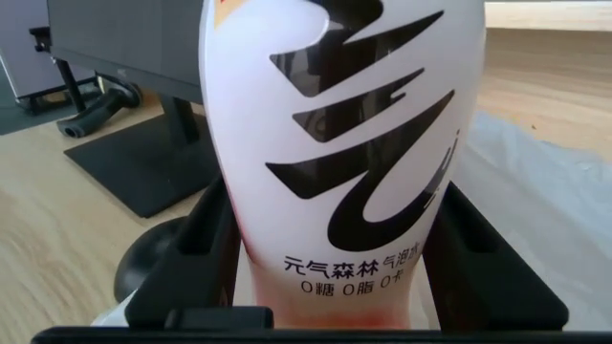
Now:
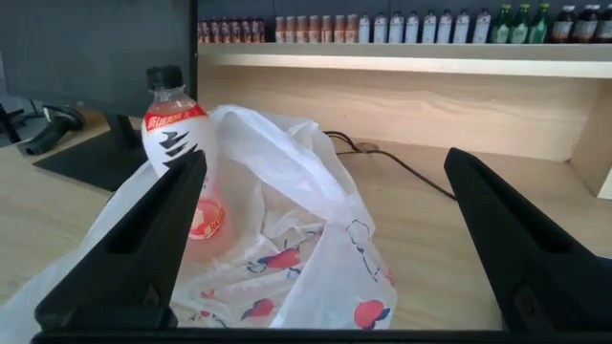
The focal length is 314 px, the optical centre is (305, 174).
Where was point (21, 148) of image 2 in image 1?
[61, 127]
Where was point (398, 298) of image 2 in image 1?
out of view
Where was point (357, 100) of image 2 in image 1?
[587, 101]
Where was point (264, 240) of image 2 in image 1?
out of view
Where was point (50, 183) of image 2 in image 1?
[73, 187]
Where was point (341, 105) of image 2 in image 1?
[546, 108]
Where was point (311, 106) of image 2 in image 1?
[480, 104]
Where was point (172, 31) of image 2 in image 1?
out of view
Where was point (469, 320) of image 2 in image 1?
out of view
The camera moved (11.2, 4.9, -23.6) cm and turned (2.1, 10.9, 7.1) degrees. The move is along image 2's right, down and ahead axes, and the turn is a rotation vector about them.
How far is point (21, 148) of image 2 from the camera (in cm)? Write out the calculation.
Match in image 1: (61, 127)
Lens distortion: small
Without the rotation = (61, 127) rotated by (-2.1, -10.9, -7.1) degrees = (-56, 171)
Shift in x = -56 − 21 = -77 px
Pixels from centre = -56 − 305 = -361 px
Depth = (focal length × move right − pixels from centre × move ahead) / shift = (314 × 11.2 − (-361) × (-23.6)) / (-77) = (3516.8 − 8519.6) / (-77) = -5002.8 / (-77) = 65.0 cm
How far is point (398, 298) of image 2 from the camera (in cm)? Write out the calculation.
Match in image 1: out of view, so can't triangulate
Depth by eye ≈ 31.4 cm
